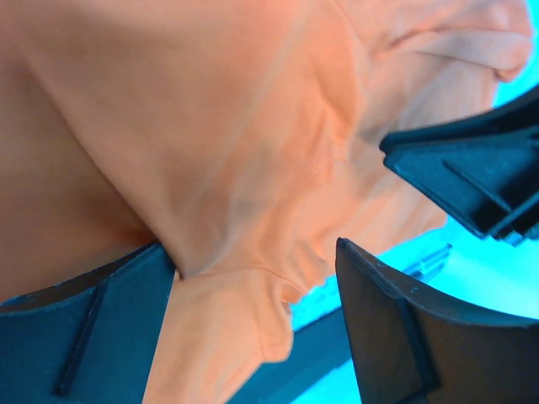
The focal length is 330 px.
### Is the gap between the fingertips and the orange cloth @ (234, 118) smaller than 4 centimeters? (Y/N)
N.

